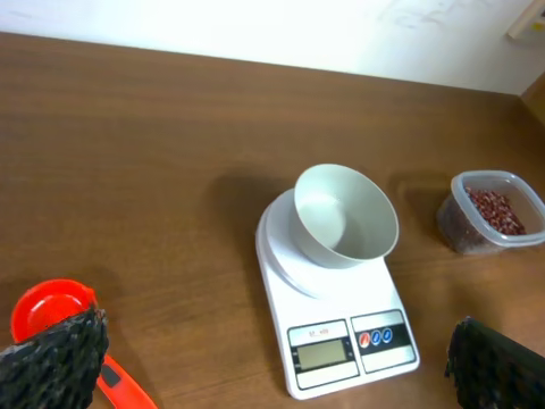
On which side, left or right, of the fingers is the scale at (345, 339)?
Right.

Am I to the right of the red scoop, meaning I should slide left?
Yes.

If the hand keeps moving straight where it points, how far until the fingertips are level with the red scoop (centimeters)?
16.8 centimetres.

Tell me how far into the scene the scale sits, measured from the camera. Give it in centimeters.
37.0 centimetres.

